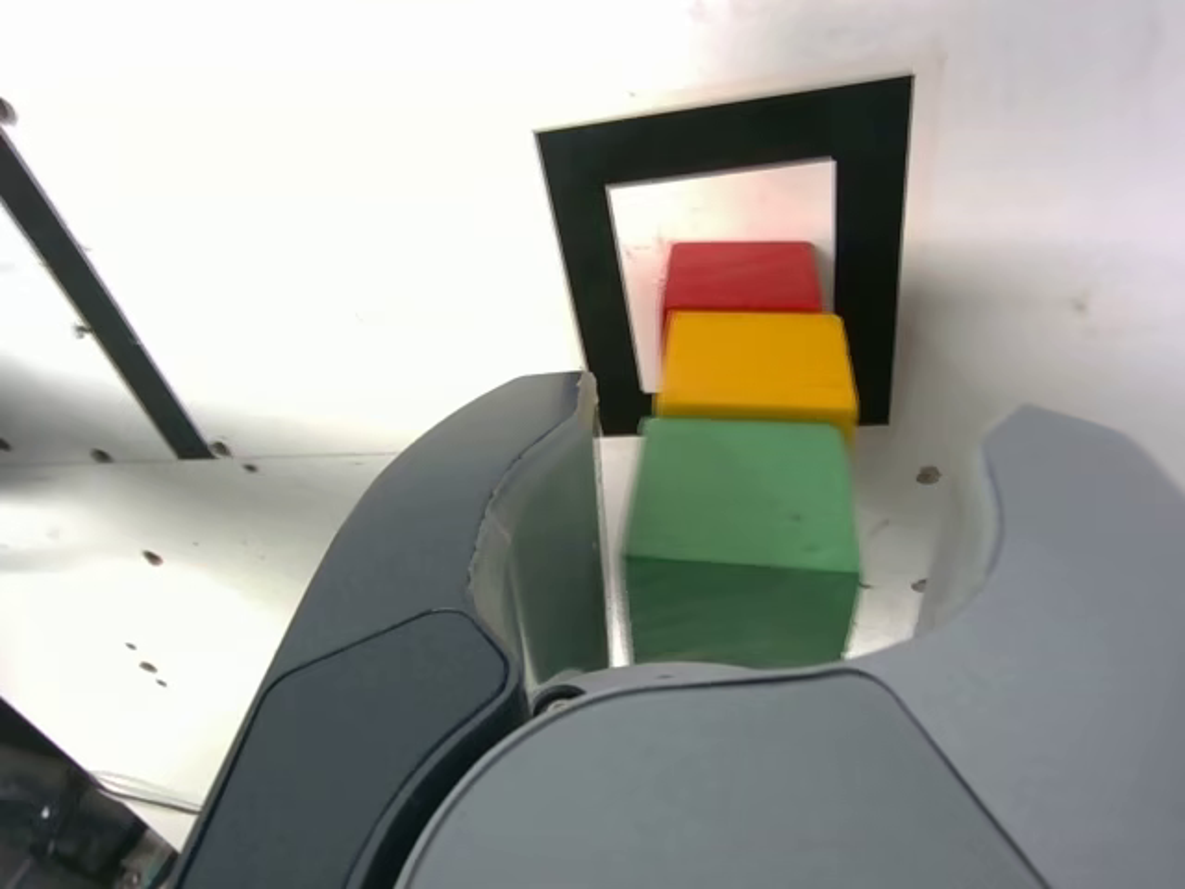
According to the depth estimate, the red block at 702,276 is 0.193 m from the camera.
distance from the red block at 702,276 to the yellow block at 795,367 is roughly 0.049 m
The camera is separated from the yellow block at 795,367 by 0.156 m.
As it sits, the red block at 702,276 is 0.035 m tall.
